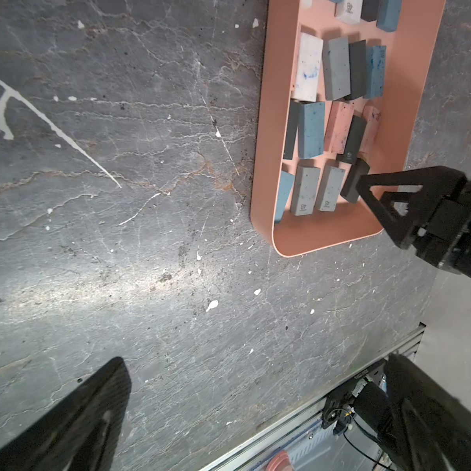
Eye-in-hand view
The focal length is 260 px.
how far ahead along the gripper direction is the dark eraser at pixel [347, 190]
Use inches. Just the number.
8.3
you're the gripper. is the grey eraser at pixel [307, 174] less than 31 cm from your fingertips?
Yes.
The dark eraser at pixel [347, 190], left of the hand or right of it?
right
